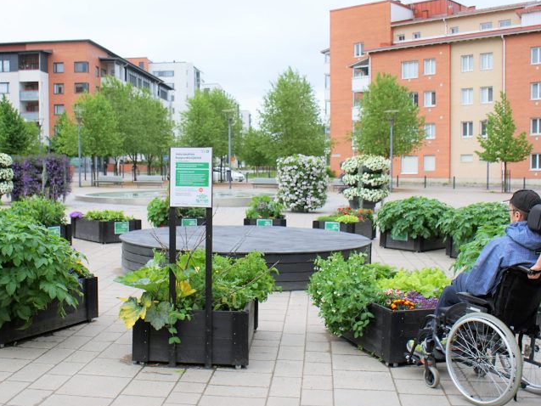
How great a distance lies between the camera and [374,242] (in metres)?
14.4

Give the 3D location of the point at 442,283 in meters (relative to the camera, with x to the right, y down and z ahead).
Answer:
(1.69, 0.79, 6.14)

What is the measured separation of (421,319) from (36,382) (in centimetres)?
315

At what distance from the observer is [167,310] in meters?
5.04

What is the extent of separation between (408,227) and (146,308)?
8611 millimetres

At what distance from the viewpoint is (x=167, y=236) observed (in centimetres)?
1031

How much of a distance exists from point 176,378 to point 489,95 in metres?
52.5

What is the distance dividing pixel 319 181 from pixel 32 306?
16463mm

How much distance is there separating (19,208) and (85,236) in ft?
9.43

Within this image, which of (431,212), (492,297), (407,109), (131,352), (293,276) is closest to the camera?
(492,297)

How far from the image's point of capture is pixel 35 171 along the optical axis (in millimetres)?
26267

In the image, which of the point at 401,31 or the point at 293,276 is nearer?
the point at 293,276

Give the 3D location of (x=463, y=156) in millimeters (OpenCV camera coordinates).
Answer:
(16645, -3998, 53981)

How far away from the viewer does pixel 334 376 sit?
5.04 metres

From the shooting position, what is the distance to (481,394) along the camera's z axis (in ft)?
14.9

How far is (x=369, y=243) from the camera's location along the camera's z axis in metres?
10.4

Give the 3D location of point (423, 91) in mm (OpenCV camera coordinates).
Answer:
(13521, -9883, 55223)

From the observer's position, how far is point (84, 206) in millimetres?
25075

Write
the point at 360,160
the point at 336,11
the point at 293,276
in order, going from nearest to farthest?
the point at 293,276
the point at 360,160
the point at 336,11

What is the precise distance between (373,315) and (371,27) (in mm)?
59492

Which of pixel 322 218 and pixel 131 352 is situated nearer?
pixel 131 352

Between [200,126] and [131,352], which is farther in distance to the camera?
[200,126]

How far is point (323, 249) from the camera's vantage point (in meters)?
9.06
